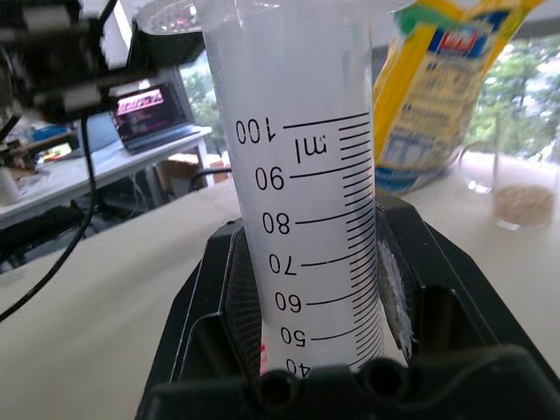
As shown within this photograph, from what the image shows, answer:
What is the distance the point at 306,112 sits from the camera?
0.216 feet

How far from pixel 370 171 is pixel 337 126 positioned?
0.047 ft

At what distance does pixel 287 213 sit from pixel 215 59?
0.114 feet

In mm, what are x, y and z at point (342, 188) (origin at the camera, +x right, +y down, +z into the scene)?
(14, -4, 71)

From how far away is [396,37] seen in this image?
37.6 centimetres

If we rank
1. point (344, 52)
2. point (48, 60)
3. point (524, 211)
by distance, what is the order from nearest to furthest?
point (344, 52) < point (48, 60) < point (524, 211)

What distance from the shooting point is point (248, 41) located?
0.213 ft

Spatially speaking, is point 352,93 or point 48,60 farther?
point 48,60

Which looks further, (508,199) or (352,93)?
(508,199)

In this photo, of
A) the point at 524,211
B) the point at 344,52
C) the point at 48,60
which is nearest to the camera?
the point at 344,52

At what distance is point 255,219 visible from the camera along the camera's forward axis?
0.253 ft

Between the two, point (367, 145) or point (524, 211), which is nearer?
point (367, 145)

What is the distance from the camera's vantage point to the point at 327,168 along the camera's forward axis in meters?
0.069

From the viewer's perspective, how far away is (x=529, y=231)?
36.8 cm

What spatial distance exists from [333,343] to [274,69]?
6.4 centimetres

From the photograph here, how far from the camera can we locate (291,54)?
6.4 centimetres

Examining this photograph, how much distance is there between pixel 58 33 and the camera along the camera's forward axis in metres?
0.162

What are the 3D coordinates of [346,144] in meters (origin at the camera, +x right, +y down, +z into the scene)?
(0.014, -0.013, 0.069)

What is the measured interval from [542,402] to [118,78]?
0.214 metres

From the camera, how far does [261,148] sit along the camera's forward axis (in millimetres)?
70

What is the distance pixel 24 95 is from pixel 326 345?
177 millimetres

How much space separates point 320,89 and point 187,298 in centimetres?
4.7

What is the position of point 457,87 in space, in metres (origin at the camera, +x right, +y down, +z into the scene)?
(0.216, -0.145, 0.408)
